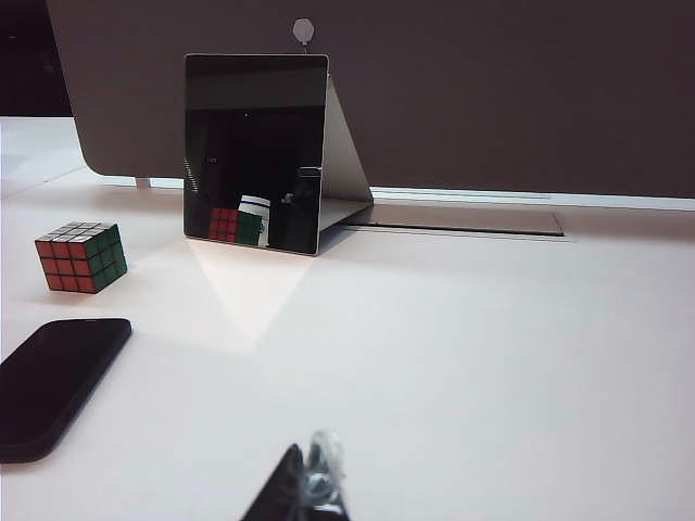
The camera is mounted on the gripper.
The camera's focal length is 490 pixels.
If you measured from the camera, would the phone seen at (51, 381) or the surface at (210, 248) be closer?
phone seen at (51, 381)
If you measured from the camera, would the surface at (254, 140) or the surface at (377, 304) be closer?
surface at (377, 304)
If you measured from the camera, would the surface at (380, 363) or the surface at (252, 64) be closer?
surface at (380, 363)
If you measured from the camera, would the surface at (584, 210) or the surface at (80, 167) be closer?
surface at (584, 210)
